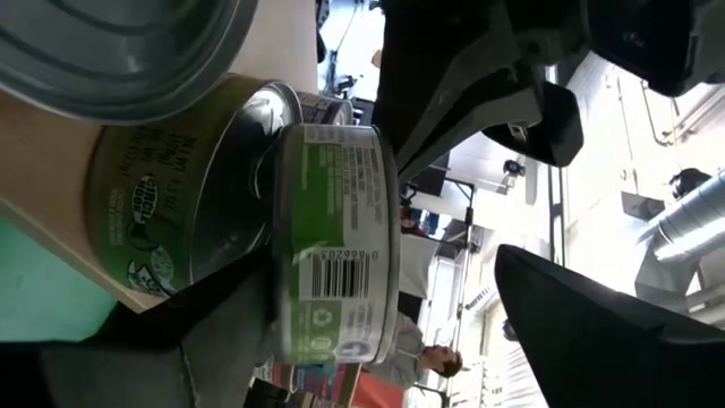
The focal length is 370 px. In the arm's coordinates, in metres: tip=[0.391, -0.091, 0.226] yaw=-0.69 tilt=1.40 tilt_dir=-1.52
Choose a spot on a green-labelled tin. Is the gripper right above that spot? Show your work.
Green-labelled tin: pixel (334, 245)
Spot straight below the gripper: (231, 223)
Offset right in the image ~ -0.003 m
Offset up in the image ~ 0.018 m (measured parallel to the ground, though from here the point appears below the landing spot)
Image right, in the arm's axes = (cos(yaw), sin(yaw)) = (cos(-0.69), sin(-0.69)) = (0.771, -0.637)
Image up, in the arm's axes = (-sin(yaw), cos(yaw)) = (0.637, 0.771)
Move = offset right * image right + offset up * image up = -0.003 * (0.771, -0.637) + 0.018 * (0.637, 0.771) = (0.009, 0.016) m
Target = tip + move = (0.391, -0.091) + (0.009, 0.016) = (0.400, -0.075) m
Distance to move = sqrt(0.009**2 + 0.016**2) = 0.018 m
Lined up (within 0.02 m)? 0.018 < 0.02, so yes
